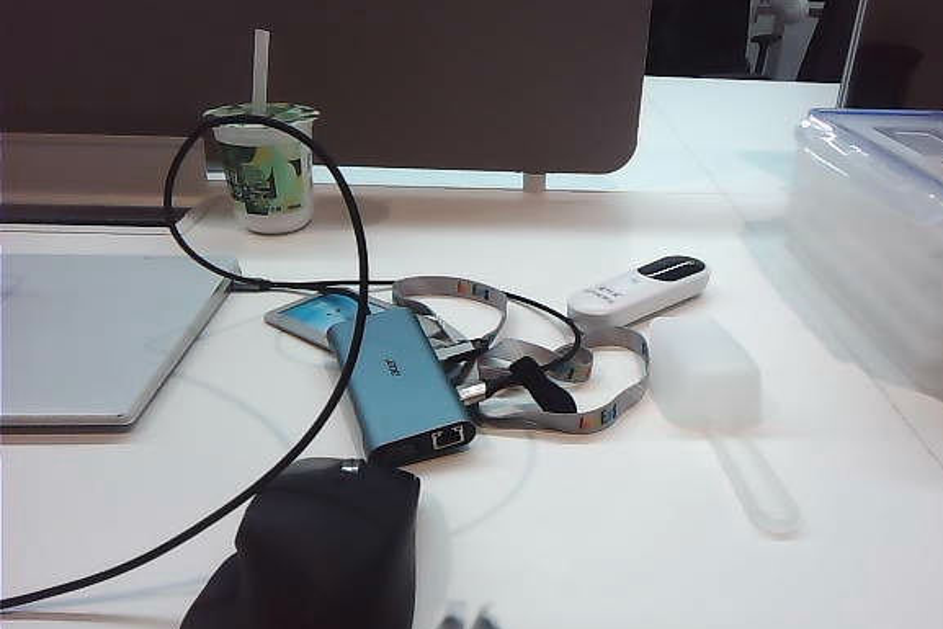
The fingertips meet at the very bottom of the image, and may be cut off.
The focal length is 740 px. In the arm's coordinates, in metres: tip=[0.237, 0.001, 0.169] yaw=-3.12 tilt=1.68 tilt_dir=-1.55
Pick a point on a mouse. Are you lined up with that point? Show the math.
Mouse: pixel (312, 572)
Spot straight below the gripper: below the picture
Error right in the picture ≈ -0.072 m
Error up in the picture ≈ 0.126 m
Picture right, in the arm's axes = (cos(yaw), sin(yaw)) = (cos(-3.12), sin(-3.12)) = (-1.000, -0.022)
Picture up, in the arm's axes = (-sin(yaw), cos(yaw)) = (0.022, -1.000)
Move = error right × picture right + error up × picture up = -0.072 × (-1.000, -0.022) + 0.126 × (0.022, -1.000) = (0.075, -0.124) m
New position = tip + move = (0.237, 0.001) + (0.075, -0.124) = (0.312, -0.123) m
Distance to move = √(0.075² + (-0.124)²) = 0.145 m
Lined up (within 0.02 m)? 0.145 ≥ 0.02, so no
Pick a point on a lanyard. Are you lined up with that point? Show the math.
Lanyard: pixel (561, 373)
Spot straight below the gripper: below the picture
Error right in the picture ≈ 0.015 m
Error up in the picture ≈ 0.313 m
Picture right, in the arm's axes = (cos(yaw), sin(yaw)) = (cos(-3.12), sin(-3.12)) = (-1.000, -0.022)
Picture up, in the arm's axes = (-sin(yaw), cos(yaw)) = (0.022, -1.000)
Move = error right × picture right + error up × picture up = 0.015 × (-1.000, -0.022) + 0.313 × (0.022, -1.000) = (-0.008, -0.313) m
New position = tip + move = (0.237, 0.001) + (-0.008, -0.313) = (0.229, -0.312) m
Distance to move = √((-0.008)² + (-0.313)²) = 0.313 m
Lined up (within 0.02 m)? 0.313 ≥ 0.02, so no
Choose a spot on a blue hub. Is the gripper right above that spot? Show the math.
Blue hub: pixel (396, 383)
Spot straight below the gripper: below the picture
Error right in the picture ≈ -0.074 m
Error up in the picture ≈ 0.278 m
Picture right, in the arm's axes = (cos(yaw), sin(yaw)) = (cos(-3.12), sin(-3.12)) = (-1.000, -0.022)
Picture up, in the arm's axes = (-sin(yaw), cos(yaw)) = (0.022, -1.000)
Move = error right × picture right + error up × picture up = -0.074 × (-1.000, -0.022) + 0.278 × (0.022, -1.000) = (0.080, -0.276) m
New position = tip + move = (0.237, 0.001) + (0.080, -0.276) = (0.317, -0.275) m
Distance to move = √(0.080² + (-0.276)²) = 0.287 m
Lined up (within 0.02 m)? 0.287 ≥ 0.02, so no
